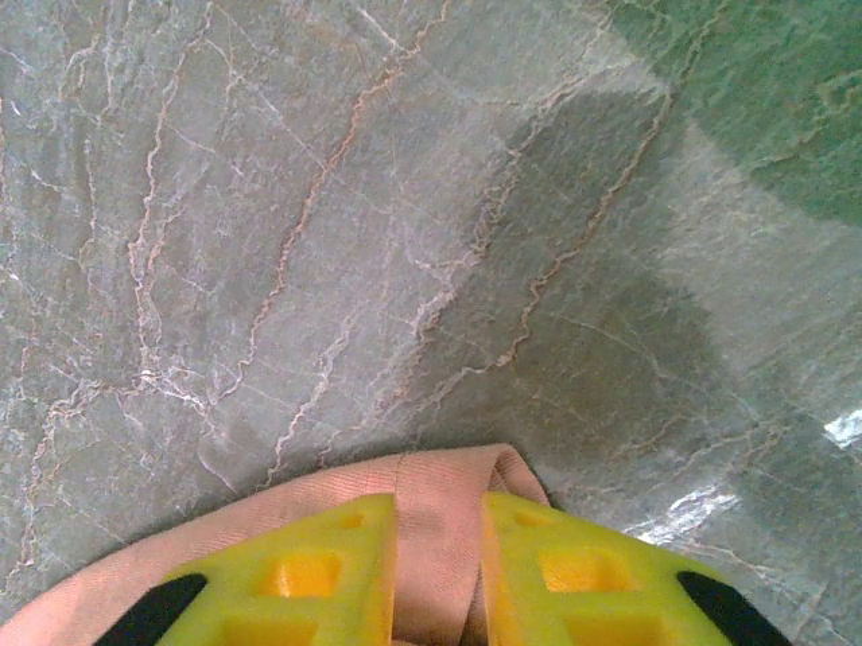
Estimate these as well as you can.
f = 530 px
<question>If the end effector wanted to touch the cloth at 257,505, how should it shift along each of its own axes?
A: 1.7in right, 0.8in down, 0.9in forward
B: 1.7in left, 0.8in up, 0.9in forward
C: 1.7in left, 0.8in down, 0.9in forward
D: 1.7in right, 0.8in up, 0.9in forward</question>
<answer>C</answer>
